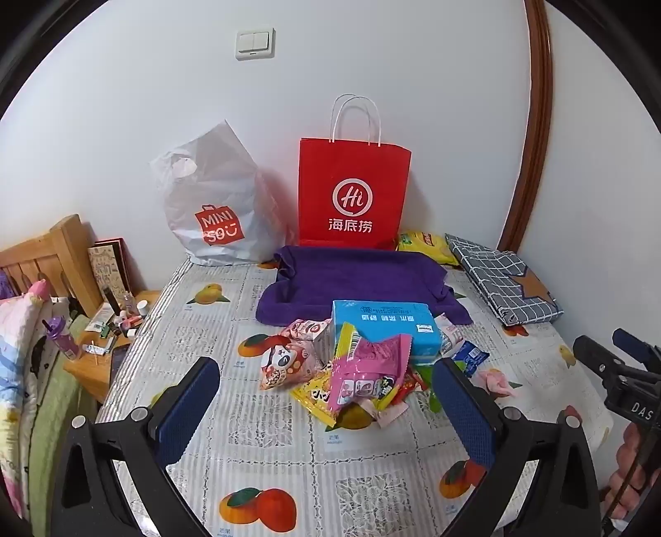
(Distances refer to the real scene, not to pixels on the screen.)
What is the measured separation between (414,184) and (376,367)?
52.3 centimetres

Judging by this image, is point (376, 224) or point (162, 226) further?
point (162, 226)

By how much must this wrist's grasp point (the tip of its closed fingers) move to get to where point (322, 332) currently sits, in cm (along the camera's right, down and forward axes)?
(-0.4, 2.0, 17.1)

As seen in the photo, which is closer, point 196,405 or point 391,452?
point 196,405

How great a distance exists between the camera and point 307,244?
570mm

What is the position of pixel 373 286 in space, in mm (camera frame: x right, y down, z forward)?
(95, -2, 510)

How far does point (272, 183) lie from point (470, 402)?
60.9cm

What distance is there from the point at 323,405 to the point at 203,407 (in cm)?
21.5

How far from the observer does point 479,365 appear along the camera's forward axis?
0.353 metres

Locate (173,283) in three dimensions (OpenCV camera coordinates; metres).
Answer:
(-0.330, -0.008, 0.479)

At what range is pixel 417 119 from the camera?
49.0cm

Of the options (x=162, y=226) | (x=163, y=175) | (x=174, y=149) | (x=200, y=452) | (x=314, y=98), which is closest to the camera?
(x=200, y=452)

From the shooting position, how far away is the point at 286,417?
0.277 meters

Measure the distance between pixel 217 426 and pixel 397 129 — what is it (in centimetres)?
67.6

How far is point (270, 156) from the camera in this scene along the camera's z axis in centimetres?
53.2

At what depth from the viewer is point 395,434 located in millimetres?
260

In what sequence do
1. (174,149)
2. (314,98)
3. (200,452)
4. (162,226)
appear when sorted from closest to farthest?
1. (200,452)
2. (174,149)
3. (314,98)
4. (162,226)

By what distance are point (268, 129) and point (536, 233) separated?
812mm

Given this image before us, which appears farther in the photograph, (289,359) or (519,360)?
(519,360)

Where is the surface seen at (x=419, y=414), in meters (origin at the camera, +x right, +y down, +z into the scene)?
(0.120, 0.164, 0.284)

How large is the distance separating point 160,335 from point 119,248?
1.610 feet

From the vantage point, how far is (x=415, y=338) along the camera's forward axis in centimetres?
32.6

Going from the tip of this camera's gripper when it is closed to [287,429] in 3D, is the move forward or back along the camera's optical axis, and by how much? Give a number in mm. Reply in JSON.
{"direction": "forward", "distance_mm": 129}

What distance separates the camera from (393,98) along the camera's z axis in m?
0.457

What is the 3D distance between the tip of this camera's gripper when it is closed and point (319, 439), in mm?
185

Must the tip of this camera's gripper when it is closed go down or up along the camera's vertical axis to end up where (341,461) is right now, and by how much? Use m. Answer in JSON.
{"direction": "down", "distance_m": 0.158}

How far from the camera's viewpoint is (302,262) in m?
0.564
